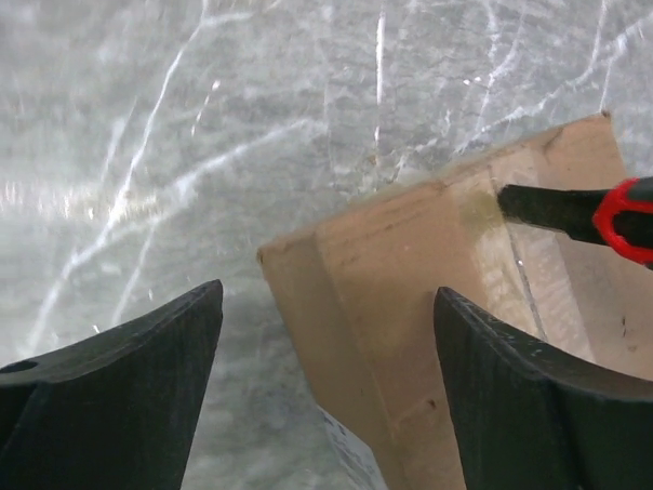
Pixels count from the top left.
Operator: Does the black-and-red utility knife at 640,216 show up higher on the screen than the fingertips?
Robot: yes
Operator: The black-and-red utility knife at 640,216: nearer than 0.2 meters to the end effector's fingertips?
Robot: yes
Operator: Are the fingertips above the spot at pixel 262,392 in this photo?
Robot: yes
